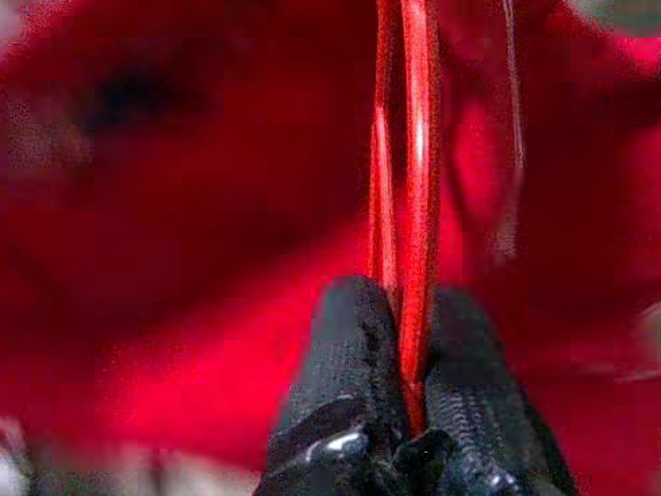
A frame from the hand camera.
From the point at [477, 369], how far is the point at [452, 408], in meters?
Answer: 0.007 m.
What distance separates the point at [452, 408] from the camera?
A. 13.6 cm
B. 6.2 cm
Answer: B.
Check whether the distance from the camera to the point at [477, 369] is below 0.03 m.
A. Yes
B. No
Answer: B.
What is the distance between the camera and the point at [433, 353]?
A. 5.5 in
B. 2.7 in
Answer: B.
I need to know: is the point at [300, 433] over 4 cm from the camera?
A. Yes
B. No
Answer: A.
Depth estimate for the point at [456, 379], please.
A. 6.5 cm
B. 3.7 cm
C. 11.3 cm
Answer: A.
